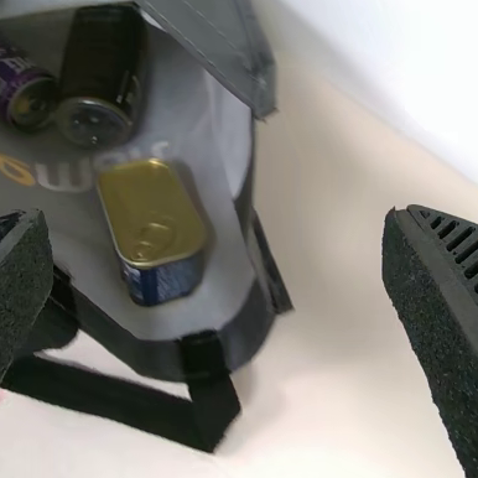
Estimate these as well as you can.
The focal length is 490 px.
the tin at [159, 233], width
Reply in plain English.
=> A gripper closing on the tin at [159, 233] needs an opening of about 2.3 inches.
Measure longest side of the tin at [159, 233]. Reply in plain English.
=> In real life, the tin at [159, 233] is about 4.1 inches long.
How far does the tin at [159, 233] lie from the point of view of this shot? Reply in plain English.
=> By my estimate, the tin at [159, 233] is 12.3 inches from the camera.
